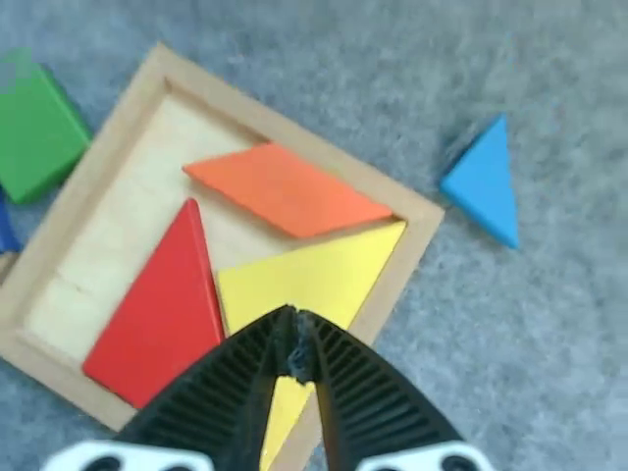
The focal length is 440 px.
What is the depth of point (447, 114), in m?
0.19
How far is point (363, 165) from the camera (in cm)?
17.9
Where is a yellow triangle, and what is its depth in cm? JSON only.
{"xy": [315, 274], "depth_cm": 17.5}
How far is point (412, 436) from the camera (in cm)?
8.2
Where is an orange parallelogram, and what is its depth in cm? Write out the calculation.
Position in the image: (284, 186)
Endpoints: (270, 223), (305, 161)
Apparent size = √((305 - 270)² + (223 - 161)²) = 71 px
True size ≈ 2.9 cm
Distance from the camera = focal length × true size / apparent size = 440 × 2.9 / 71 = 18.0 cm
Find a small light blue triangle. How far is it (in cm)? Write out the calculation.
Position in the image: (484, 182)
Endpoints: (440, 189), (510, 180)
Apparent size = √((510 - 440)² + (189 - 180)²) = 71 px
True size ≈ 2.7 cm
Distance from the camera = focal length × true size / apparent size = 440 × 2.7 / 71 = 16.7 cm
